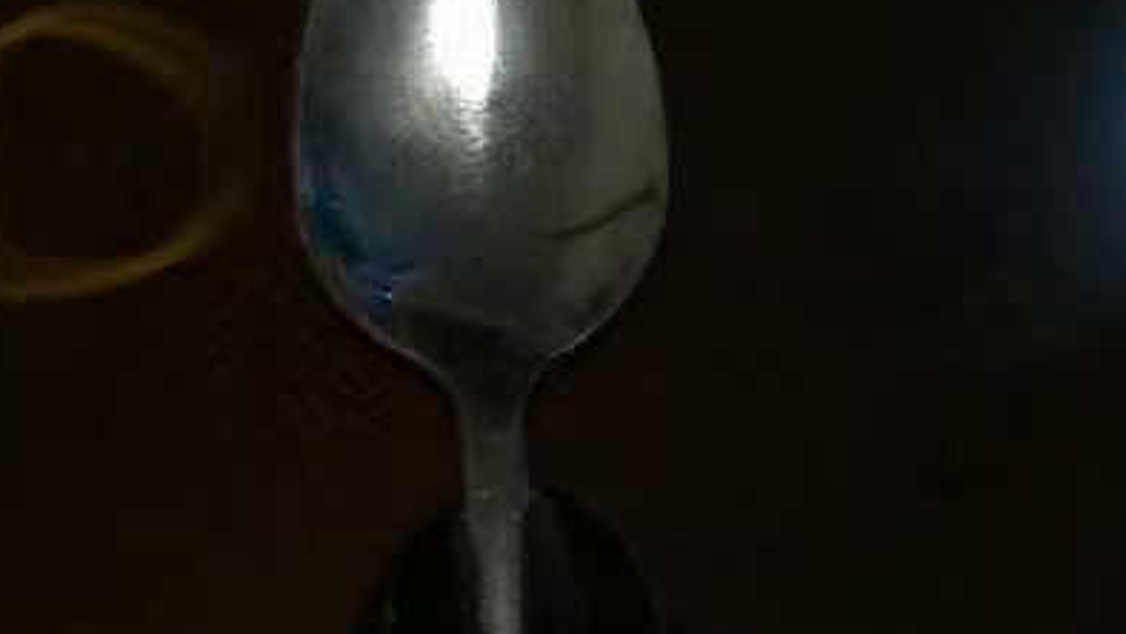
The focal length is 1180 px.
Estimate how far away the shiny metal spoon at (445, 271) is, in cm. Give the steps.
Real size ≈ 3.3 cm
Opposite edges: (323, 280), (651, 258)
Size in pixels = √((651 - 323)² + (280 - 258)²) = 329 px
Depth = focal length × real size / size in pixels = 1180 × 3.3 / 329 = 11.8 cm
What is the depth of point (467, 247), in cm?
11.3
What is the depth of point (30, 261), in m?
0.133
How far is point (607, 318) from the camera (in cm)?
11.4
